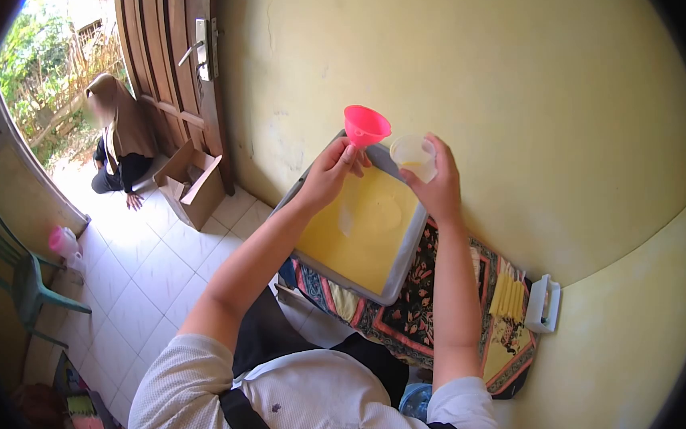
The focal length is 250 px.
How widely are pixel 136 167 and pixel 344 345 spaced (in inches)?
66.15

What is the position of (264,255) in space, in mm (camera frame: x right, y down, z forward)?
(-131, 69, 394)

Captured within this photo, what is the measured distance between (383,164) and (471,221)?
14.70 inches

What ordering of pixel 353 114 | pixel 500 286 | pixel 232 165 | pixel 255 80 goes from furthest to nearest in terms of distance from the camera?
pixel 232 165 > pixel 255 80 > pixel 500 286 > pixel 353 114

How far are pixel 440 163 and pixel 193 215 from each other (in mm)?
1108

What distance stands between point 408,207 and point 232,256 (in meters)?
0.47

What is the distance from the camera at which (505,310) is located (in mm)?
644

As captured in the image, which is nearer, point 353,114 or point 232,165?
point 353,114

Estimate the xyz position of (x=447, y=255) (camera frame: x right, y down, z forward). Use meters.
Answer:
(0.192, 0.075, 0.419)

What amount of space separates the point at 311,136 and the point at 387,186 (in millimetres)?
343

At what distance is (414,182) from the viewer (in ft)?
1.38

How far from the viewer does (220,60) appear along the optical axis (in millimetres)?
746

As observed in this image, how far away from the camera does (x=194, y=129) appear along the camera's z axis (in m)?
1.02

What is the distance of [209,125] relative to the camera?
92.5 cm

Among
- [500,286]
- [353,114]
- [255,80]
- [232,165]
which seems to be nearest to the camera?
[353,114]

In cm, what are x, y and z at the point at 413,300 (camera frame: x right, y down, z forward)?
(18.6, 22.6, 60.7)

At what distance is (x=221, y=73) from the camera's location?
80.1cm

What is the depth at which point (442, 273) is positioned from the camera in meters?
0.43

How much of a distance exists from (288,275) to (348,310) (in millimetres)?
165

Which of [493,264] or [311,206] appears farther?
[493,264]

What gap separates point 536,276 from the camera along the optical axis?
710mm

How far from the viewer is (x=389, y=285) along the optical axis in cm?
51.1
